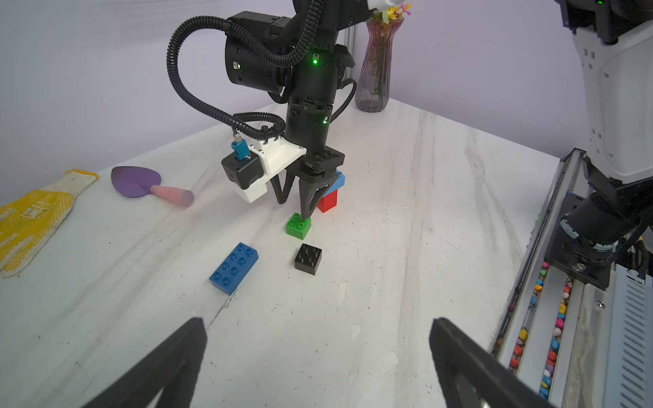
<question>left/right distance from the fingertips to the black brick at (308, 258)
A: left by 0.020 m
B: right by 0.020 m</question>
<answer>A</answer>
<question>How far is the loose blue brick at (234, 268) displaced sideways from the gripper fingers?
A: right by 0.124 m
B: left by 0.124 m</question>
<answer>B</answer>
<question>Compute the lateral displacement of the green brick at (299, 226) from the center of the fingertips.
A: right by 0.039 m
B: left by 0.039 m</question>
<answer>B</answer>
<question>How far does the TCP still need to travel forward to reach the level of the black brick at (308, 258)?
A: 0.116 m
B: 0.629 m
C: 0.358 m
D: 0.203 m</question>
<answer>D</answer>
